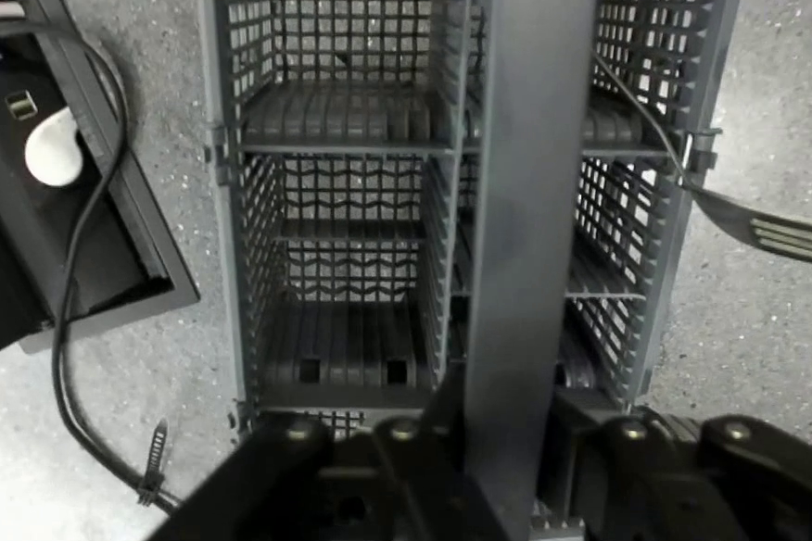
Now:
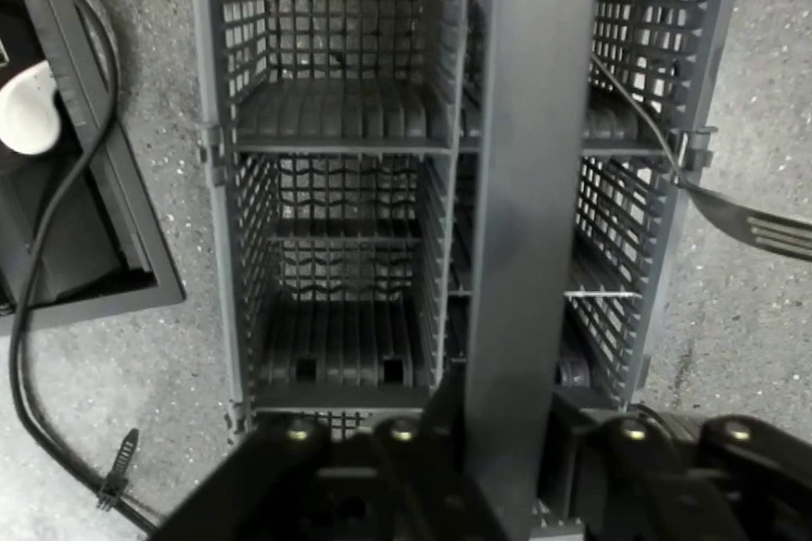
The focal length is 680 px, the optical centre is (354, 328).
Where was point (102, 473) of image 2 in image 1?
[140, 471]
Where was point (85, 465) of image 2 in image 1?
[125, 465]
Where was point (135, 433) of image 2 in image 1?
[163, 429]
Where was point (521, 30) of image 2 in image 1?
moved
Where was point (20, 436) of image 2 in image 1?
[66, 441]
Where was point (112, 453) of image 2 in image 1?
[147, 451]
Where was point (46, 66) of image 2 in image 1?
[68, 110]
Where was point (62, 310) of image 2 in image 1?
[95, 321]
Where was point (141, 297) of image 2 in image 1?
[161, 302]
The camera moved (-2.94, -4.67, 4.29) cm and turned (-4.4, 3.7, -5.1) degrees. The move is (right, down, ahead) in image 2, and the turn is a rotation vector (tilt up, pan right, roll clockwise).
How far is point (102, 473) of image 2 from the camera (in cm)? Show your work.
Match in image 1: (140, 471)
Lens distortion: small
With the camera's turn undone = (140, 471) rotated by (4.4, -3.7, 5.1) degrees = (84, 398)
Disparity in y = 398 - 473 = -75 px
Pixels from centre = 398 - 328 = 70 px
Depth = (focal length * move down - pixels from centre * move ahead) / disparity = (680 * (-4.67) - 70 * 4.29) / (-75) = (-3175.6 - 300.3) / (-75) = -3475.9 / (-75) = 46.3 cm
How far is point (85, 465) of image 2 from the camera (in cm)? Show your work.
Match in image 1: (125, 465)
Lens distortion: small
With the camera's turn undone = (125, 465) rotated by (4.4, -3.7, 5.1) degrees = (69, 391)
Disparity in y = 391 - 465 = -74 px
Pixels from centre = 391 - 328 = 63 px
Depth = (focal length * move down - pixels from centre * move ahead) / disparity = (680 * (-4.67) - 63 * 4.29) / (-74) = (-3175.6 - 270.27) / (-74) = -3445.87 / (-74) = 46.6 cm
